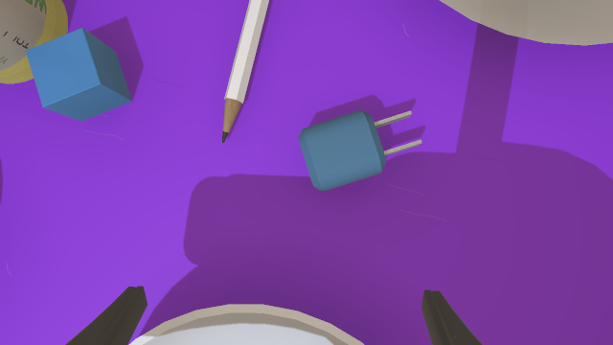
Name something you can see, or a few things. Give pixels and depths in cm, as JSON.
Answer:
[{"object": "cube", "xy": [78, 76], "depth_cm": 16.7}, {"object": "plug", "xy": [347, 149], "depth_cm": 15.9}, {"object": "pencil", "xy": [243, 62], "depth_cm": 18.1}]

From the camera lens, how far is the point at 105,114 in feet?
0.630

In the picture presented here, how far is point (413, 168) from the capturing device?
17.9 cm

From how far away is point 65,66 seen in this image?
0.167 metres

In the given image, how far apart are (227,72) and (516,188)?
0.458 ft

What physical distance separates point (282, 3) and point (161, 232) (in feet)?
0.395

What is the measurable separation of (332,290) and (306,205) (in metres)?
0.039

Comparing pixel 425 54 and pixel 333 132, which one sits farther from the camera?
pixel 425 54

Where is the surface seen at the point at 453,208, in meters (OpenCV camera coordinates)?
(0.064, 0.016, 0.176)

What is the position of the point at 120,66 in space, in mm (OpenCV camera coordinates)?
(-89, -51, 193)

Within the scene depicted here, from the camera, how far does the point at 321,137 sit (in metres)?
0.160

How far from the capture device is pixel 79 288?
18.4 centimetres

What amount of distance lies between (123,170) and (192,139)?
0.036m

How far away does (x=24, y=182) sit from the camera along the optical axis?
0.191m

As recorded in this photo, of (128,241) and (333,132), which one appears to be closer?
(333,132)

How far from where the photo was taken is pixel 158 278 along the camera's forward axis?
0.598 ft

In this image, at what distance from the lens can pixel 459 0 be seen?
16.3cm
